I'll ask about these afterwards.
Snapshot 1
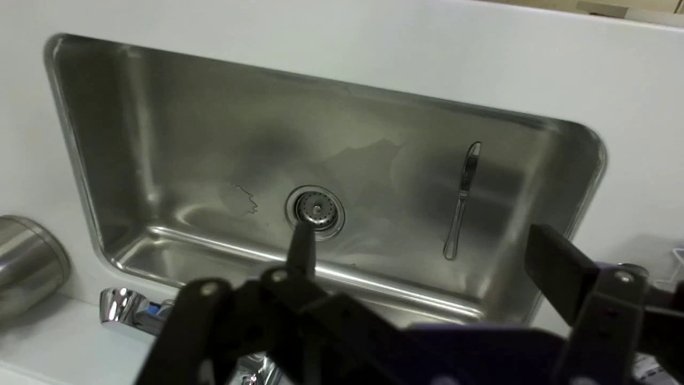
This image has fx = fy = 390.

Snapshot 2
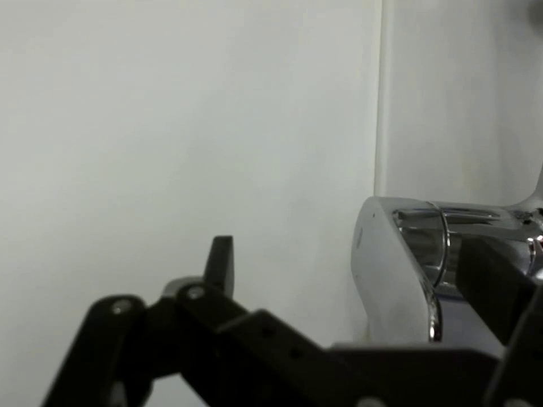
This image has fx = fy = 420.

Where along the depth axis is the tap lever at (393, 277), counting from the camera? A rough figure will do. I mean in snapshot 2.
18 cm
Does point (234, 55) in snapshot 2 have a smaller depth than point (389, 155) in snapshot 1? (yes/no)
Yes
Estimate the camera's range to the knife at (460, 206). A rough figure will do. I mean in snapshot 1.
65 cm
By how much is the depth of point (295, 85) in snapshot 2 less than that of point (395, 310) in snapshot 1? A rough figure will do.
42 cm
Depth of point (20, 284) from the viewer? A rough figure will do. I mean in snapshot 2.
26 cm
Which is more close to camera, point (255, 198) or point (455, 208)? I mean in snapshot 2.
Point (455, 208)
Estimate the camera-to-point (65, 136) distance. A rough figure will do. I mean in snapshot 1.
60 cm
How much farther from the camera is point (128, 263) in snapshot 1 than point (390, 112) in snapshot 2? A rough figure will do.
43 cm
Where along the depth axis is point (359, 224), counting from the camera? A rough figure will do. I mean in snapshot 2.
25 cm
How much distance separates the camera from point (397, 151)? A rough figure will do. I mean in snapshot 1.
64 cm
